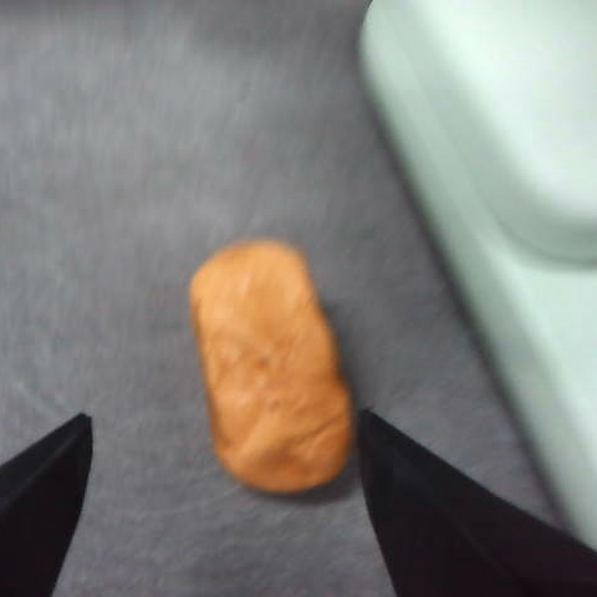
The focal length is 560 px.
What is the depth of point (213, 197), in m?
0.270
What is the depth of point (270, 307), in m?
0.192
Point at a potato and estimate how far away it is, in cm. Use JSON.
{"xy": [270, 363], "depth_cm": 18.3}
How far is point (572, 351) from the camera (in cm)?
18.4
